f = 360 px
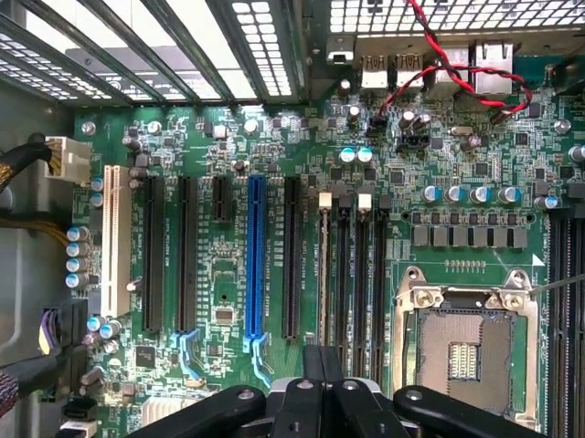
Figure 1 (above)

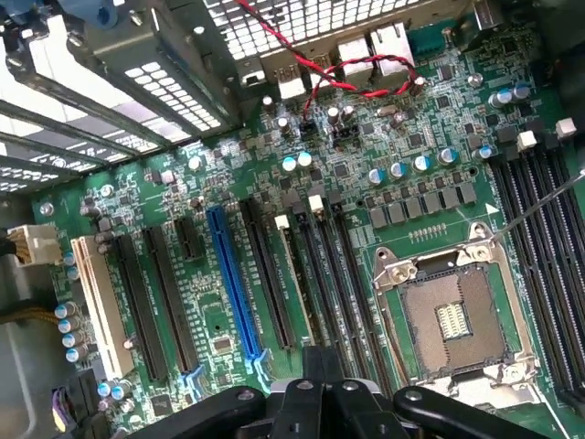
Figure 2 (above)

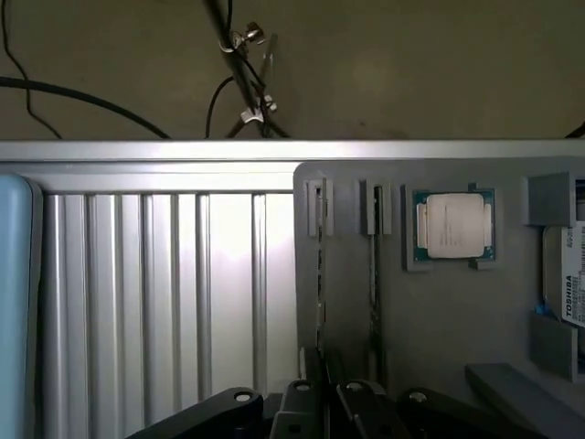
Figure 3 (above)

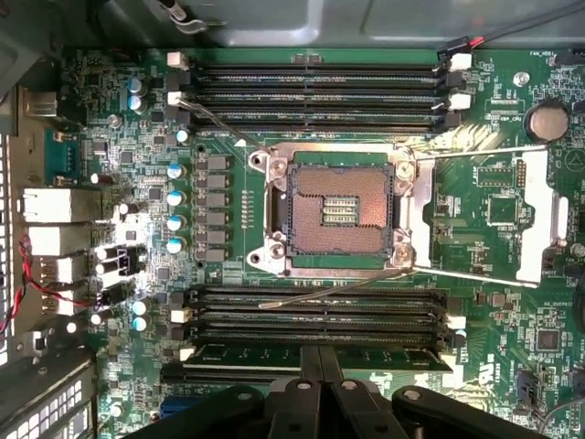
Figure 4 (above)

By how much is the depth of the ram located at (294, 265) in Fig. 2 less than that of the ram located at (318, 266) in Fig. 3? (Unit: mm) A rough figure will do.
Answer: 32 mm
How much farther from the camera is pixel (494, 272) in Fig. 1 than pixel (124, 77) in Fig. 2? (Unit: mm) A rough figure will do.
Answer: 70 mm
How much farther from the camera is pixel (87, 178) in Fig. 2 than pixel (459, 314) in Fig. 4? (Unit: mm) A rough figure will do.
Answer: 35 mm
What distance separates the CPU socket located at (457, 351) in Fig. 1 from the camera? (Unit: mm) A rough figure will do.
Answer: about 197 mm
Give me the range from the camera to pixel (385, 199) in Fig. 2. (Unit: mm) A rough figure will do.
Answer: about 210 mm
